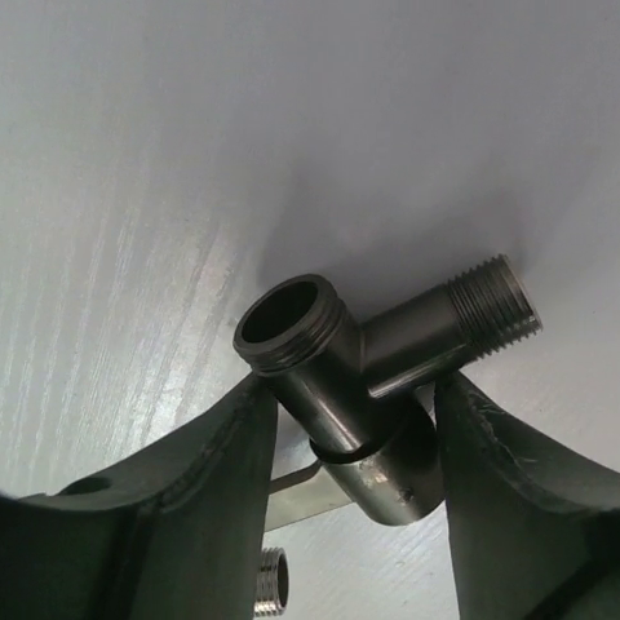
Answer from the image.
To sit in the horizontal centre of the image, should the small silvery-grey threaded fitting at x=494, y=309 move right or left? left
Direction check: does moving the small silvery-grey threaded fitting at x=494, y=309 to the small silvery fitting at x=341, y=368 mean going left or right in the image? left
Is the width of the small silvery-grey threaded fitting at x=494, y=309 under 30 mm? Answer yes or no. yes
